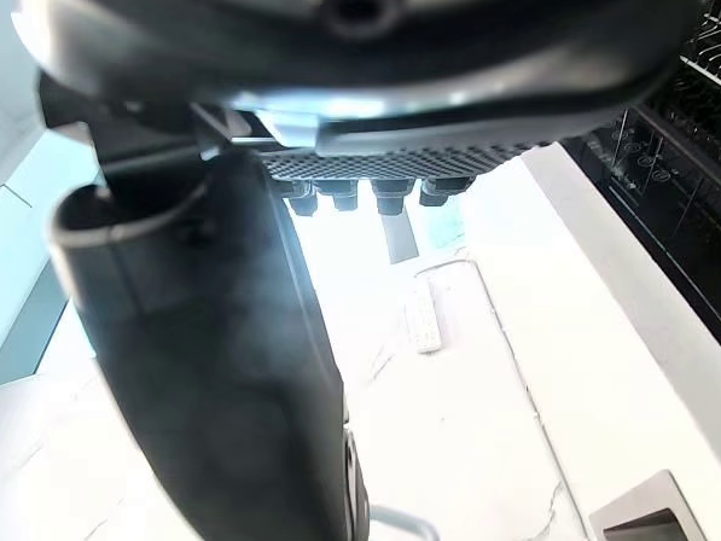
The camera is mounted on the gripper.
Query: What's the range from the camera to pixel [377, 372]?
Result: Around 86.7 centimeters
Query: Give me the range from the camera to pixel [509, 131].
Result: Around 6.3 centimeters
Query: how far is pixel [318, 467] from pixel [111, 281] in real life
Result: Around 4.5 centimeters
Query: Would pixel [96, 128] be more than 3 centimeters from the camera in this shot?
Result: Yes
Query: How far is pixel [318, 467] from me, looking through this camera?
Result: Around 6.4 centimeters
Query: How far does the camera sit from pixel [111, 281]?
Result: Around 5.1 centimeters
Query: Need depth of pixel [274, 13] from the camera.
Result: Around 4.5 centimeters
